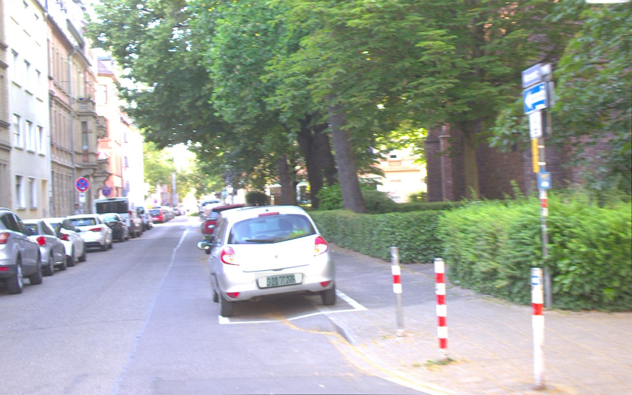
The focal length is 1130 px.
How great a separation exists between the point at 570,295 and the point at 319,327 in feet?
10.1

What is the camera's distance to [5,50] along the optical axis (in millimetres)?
44778

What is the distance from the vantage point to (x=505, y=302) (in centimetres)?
1468

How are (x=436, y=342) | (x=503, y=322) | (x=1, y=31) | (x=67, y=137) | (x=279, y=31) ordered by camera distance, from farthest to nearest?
1. (x=67, y=137)
2. (x=1, y=31)
3. (x=279, y=31)
4. (x=503, y=322)
5. (x=436, y=342)

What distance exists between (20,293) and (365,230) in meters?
10.3

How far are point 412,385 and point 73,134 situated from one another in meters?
59.9

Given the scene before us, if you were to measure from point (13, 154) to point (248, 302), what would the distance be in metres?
31.8

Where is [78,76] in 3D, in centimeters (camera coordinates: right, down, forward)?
(-1499, -737, 7172)

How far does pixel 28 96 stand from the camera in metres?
50.0

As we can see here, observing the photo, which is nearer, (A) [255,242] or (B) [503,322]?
(B) [503,322]

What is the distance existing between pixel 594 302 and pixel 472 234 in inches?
136

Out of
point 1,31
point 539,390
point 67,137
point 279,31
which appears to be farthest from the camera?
point 67,137

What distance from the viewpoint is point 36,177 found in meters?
51.4

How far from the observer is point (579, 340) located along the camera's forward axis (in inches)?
445

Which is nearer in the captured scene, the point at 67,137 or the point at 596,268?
the point at 596,268

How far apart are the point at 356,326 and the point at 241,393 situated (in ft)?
13.7

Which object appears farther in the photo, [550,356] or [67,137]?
[67,137]

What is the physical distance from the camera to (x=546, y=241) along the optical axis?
44.3 feet

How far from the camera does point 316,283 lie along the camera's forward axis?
51.4 ft

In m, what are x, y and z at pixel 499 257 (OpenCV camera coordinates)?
(2.52, 0.86, 15.34)

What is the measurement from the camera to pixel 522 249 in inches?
559

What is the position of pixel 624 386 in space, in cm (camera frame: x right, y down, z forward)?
(252, 156, 917)

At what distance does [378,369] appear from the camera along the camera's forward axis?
10.7m
